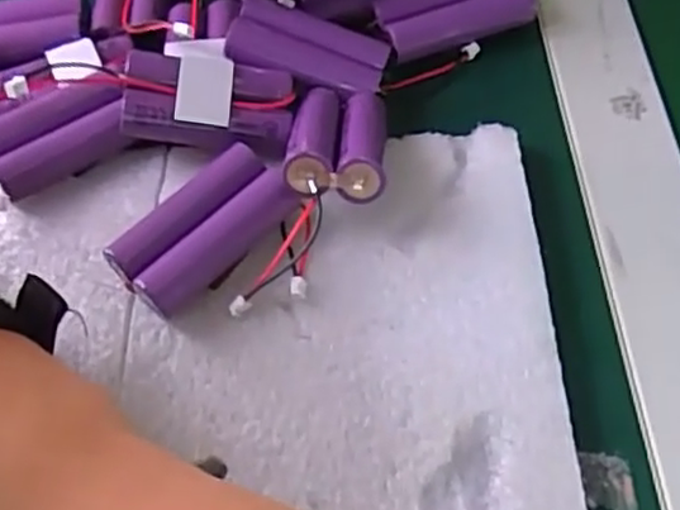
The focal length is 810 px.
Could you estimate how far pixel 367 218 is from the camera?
30.7cm

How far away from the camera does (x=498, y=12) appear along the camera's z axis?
365mm

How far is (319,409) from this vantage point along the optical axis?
0.871 ft

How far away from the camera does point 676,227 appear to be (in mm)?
315

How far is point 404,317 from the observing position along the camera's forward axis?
284mm

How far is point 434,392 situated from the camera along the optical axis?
0.267 metres

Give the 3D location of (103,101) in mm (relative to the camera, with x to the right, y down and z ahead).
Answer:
(-97, -62, 326)

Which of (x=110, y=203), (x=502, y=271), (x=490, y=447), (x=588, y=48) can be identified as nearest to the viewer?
(x=490, y=447)

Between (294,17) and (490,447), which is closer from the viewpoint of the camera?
(490,447)

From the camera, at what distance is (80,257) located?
0.303 meters

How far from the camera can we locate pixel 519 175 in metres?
0.311

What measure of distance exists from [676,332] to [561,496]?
0.077 meters

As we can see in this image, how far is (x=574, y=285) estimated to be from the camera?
29.3 cm

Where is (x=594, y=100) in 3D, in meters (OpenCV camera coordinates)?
(0.108, -0.066, 0.355)

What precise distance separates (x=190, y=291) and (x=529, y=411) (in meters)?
0.122

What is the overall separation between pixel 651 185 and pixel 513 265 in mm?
78

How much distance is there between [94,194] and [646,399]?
0.216 metres

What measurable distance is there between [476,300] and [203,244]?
0.323ft

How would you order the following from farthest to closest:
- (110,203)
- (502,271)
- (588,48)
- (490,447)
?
(588,48) → (110,203) → (502,271) → (490,447)

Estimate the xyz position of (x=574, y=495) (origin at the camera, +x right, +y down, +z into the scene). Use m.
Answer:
(0.069, 0.072, 0.246)

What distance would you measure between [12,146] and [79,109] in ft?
0.099

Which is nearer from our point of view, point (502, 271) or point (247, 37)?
point (502, 271)
